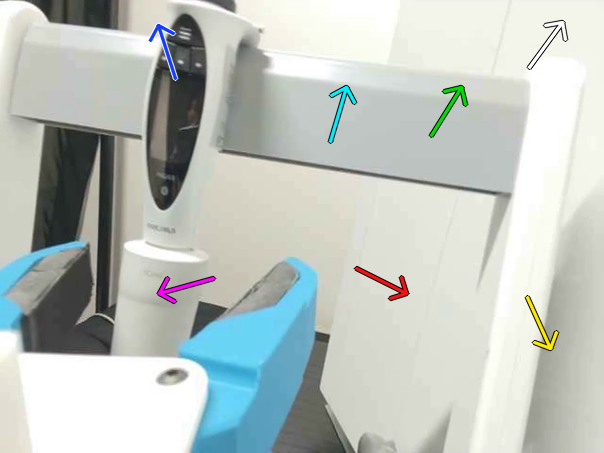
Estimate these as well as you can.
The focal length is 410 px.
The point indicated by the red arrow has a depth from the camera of 13.7 inches.
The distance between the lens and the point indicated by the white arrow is 9.3 inches.
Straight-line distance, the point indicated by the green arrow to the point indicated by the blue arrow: 37.6 inches.
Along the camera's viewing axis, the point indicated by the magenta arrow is 6.9 inches out.
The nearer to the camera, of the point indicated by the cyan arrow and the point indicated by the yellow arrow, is the point indicated by the cyan arrow.
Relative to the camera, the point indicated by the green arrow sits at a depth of 7.3 inches.
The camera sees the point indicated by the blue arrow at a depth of 37.4 inches.
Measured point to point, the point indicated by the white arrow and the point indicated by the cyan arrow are 5.7 inches apart.
